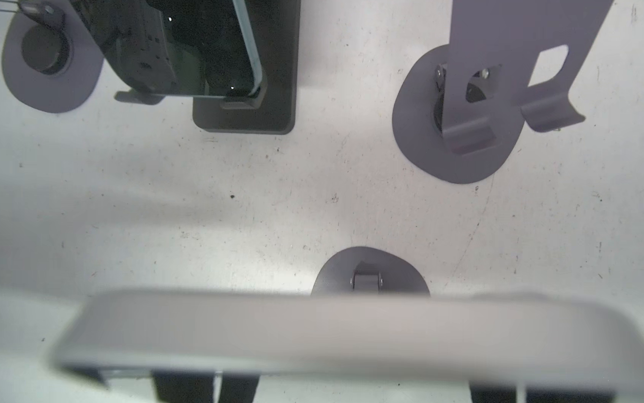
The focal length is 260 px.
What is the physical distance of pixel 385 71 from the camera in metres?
0.172

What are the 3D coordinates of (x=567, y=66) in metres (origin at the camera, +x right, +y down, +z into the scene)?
(0.099, -0.051, 0.091)

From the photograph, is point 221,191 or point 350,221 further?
point 221,191

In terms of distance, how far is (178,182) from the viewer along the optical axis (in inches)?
7.96

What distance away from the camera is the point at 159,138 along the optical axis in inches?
8.12

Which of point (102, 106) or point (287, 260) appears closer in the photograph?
point (287, 260)

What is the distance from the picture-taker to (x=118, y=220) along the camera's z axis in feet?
0.694

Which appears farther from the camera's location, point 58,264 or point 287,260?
point 58,264

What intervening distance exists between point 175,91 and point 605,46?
255 millimetres

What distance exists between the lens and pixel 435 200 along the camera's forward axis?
16.3cm

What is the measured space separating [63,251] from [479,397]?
28.7 cm

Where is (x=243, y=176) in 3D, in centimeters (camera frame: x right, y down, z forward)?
(-5.4, -1.7, 19.2)

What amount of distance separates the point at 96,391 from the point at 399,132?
0.289 metres

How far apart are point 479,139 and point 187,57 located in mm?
136

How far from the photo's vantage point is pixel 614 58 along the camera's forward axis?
14.1 cm

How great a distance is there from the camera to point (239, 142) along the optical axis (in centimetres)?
19.3

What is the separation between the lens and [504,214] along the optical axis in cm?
15.3
